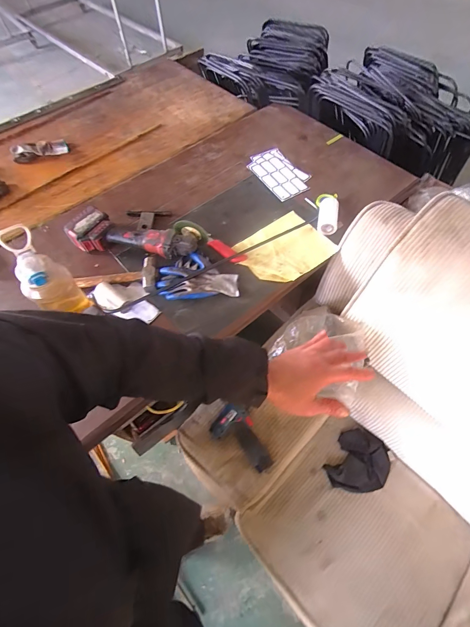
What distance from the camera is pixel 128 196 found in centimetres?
103.9

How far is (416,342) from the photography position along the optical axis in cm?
80.1

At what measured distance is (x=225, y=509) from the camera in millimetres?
1188

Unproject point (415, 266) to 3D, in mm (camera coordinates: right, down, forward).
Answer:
(425, -110, 732)

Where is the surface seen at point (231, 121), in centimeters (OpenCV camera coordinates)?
(-1.3, -78.0, 125.9)

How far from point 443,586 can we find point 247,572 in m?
0.64

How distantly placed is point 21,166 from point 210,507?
1.51 m

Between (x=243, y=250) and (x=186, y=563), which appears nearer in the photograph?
(x=243, y=250)

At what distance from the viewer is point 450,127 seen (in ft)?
3.78

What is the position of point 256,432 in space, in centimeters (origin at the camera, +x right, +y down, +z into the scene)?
(6.1, 33.1, 86.7)

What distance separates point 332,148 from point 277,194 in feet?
1.11

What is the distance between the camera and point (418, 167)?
1117 millimetres

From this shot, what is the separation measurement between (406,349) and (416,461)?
0.38 m

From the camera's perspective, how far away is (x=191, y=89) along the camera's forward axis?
133.6 centimetres

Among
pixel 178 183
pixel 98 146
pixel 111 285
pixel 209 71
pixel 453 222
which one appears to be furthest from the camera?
pixel 209 71

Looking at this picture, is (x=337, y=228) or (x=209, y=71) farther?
(x=209, y=71)

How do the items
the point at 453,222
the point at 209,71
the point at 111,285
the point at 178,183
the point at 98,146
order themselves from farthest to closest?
the point at 209,71 → the point at 98,146 → the point at 178,183 → the point at 111,285 → the point at 453,222

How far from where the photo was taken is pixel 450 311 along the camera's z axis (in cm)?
71.6

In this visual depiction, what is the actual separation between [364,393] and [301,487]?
34.9 cm

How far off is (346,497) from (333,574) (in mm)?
194

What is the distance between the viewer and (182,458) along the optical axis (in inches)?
52.71

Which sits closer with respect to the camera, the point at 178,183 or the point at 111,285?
the point at 111,285

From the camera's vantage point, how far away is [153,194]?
1.05 metres
